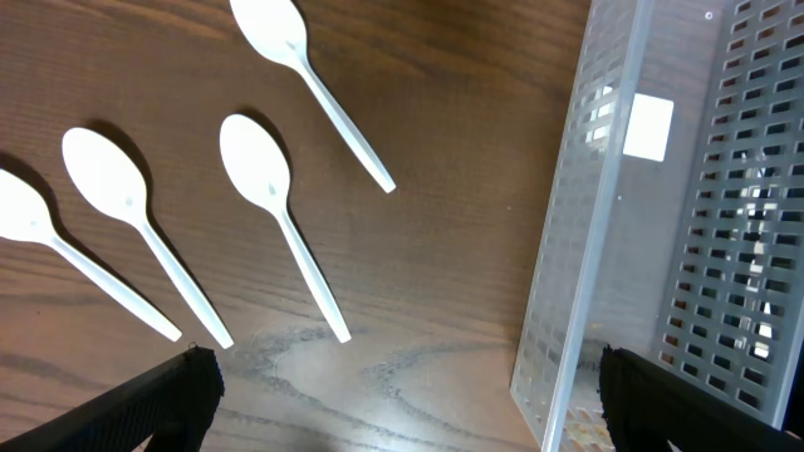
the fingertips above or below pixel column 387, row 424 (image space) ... Above
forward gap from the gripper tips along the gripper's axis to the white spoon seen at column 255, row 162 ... 18.8 centimetres
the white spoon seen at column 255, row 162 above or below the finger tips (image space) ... Above
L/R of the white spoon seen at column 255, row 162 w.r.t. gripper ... Left
